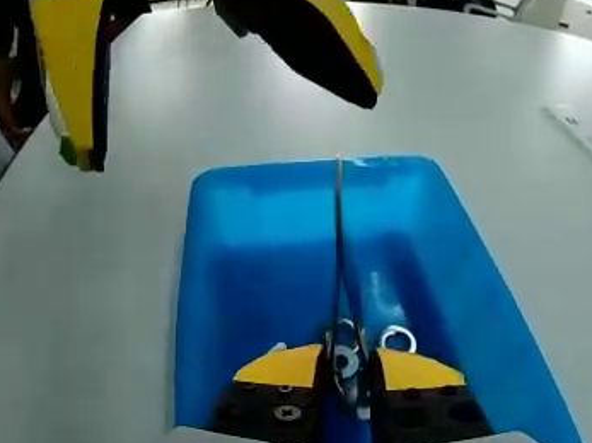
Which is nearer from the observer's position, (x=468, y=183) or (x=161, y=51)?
(x=468, y=183)

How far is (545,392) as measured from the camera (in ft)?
0.298

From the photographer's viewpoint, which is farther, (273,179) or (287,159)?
(287,159)

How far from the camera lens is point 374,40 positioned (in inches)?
18.07

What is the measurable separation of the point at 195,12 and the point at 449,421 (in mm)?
721

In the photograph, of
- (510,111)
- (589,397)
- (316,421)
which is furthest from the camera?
(510,111)

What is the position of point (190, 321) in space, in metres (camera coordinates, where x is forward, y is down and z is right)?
(0.118, 0.034, -0.037)

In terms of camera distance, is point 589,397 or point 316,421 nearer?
point 316,421

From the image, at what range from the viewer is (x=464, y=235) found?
0.146 metres

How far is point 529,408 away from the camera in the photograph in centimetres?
9.6

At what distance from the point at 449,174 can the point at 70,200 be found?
0.285 meters

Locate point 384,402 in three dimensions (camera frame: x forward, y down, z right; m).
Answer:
(0.079, 0.045, 0.020)

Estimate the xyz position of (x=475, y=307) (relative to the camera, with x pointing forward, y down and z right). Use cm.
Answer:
(13.7, 3.8, 7.4)

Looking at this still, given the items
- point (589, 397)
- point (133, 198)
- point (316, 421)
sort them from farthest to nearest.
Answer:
point (133, 198) → point (589, 397) → point (316, 421)

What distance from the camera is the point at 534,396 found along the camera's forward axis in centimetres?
9.5

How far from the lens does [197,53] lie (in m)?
0.421

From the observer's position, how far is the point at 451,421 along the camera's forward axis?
0.220 ft

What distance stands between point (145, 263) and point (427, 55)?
42.8cm

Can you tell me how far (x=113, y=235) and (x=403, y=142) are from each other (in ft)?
0.745

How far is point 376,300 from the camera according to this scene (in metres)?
0.177

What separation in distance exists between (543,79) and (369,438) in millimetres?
515

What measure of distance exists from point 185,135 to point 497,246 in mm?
251

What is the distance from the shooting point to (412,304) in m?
0.174
